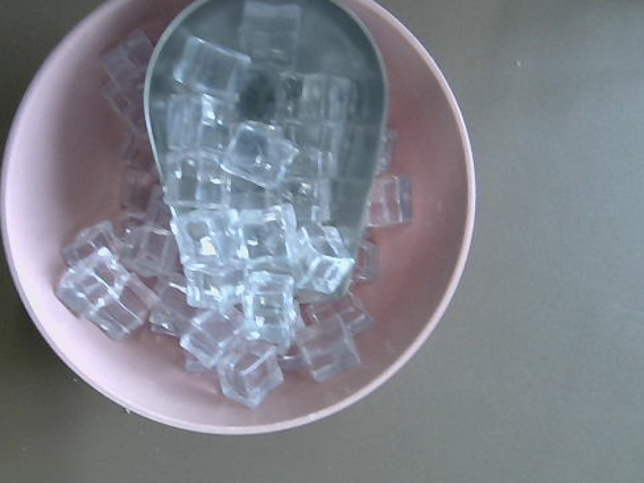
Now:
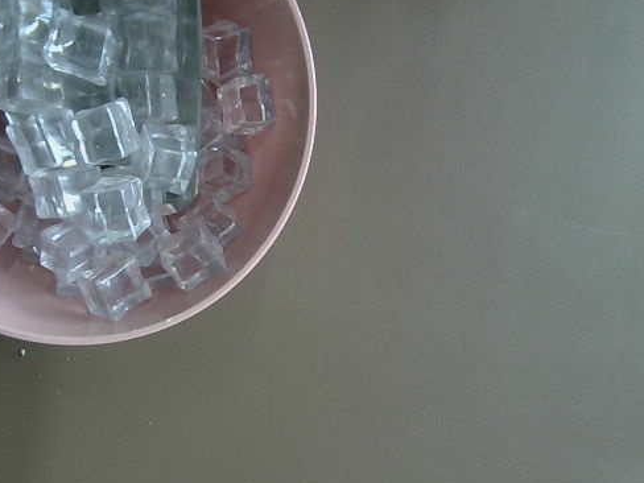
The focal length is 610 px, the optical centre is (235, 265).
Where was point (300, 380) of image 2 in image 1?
[389, 454]
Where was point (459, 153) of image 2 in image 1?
[562, 248]
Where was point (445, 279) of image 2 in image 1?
[536, 366]
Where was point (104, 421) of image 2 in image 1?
[200, 481]
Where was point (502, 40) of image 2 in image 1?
[612, 142]
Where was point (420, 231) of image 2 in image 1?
[517, 319]
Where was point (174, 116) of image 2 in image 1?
[327, 216]
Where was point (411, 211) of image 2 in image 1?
[510, 300]
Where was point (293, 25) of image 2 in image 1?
[456, 146]
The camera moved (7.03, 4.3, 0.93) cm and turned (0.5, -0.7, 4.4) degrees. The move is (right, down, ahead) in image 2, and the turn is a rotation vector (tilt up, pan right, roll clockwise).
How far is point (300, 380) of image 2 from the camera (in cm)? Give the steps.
Same point in image 1: (389, 454)
Lens distortion: small
Without the rotation = (389, 454) rotated by (-0.5, 0.7, -4.4) degrees = (412, 448)
Parallax in x = 412 − 300 = 112 px
Pixels from centre = 412 − 235 = 177 px
Depth = (focal length × move right − pixels from centre × move ahead) / parallax = (610 × 7.03 − 177 × 0.93) / 112 = (4288.3 − 164.61) / 112 = 4123.69 / 112 = 36.8 cm
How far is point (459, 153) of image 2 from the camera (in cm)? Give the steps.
Same point in image 1: (562, 248)
Lens distortion: small
Without the rotation = (562, 248) rotated by (-0.5, 0.7, -4.4) degrees = (569, 228)
Parallax in x = 569 − 459 = 110 px
Pixels from centre = 569 − 235 = 334 px
Depth = (focal length × move right − pixels from centre × move ahead) / parallax = (610 × 7.03 − 334 × 0.93) / 110 = (4288.3 − 310.62) / 110 = 3977.68 / 110 = 36.2 cm
